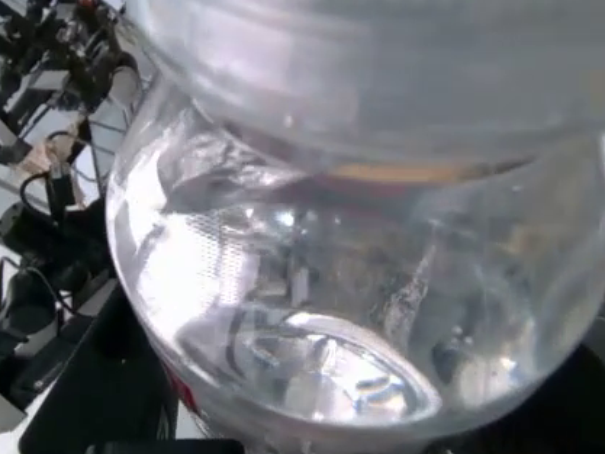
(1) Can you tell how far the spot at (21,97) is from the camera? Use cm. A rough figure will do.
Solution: 164 cm.
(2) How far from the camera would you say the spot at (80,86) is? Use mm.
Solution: 1759 mm.
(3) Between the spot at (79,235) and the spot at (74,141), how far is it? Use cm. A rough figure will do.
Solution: 375 cm.
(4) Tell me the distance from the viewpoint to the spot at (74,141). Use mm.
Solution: 3873 mm.
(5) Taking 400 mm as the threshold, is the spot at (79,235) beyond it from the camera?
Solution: Yes.
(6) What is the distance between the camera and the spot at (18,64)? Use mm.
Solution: 1594 mm.
